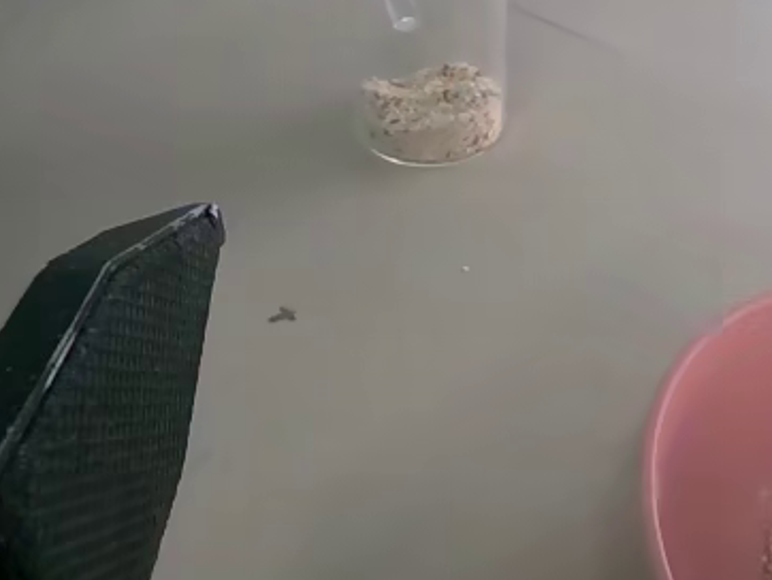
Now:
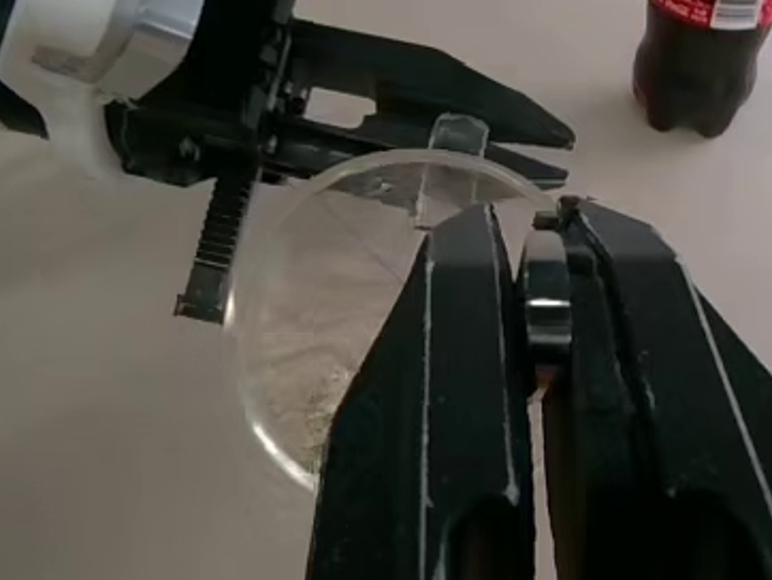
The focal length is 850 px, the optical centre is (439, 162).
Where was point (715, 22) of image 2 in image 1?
out of view
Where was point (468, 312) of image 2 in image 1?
on the gripper
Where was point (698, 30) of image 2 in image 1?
out of view
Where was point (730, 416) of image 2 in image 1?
on the gripper
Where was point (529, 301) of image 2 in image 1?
on the gripper
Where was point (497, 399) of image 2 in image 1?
on the gripper
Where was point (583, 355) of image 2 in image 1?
on the gripper
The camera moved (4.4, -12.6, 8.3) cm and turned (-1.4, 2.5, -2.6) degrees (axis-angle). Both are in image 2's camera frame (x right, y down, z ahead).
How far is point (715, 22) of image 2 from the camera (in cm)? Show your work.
In image 1: out of view, so can't triangulate
Estimated depth ~ 37.4 cm
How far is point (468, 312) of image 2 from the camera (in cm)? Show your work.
In image 1: it moves with the camera, so can't triangulate
Estimated depth ~ 7.2 cm
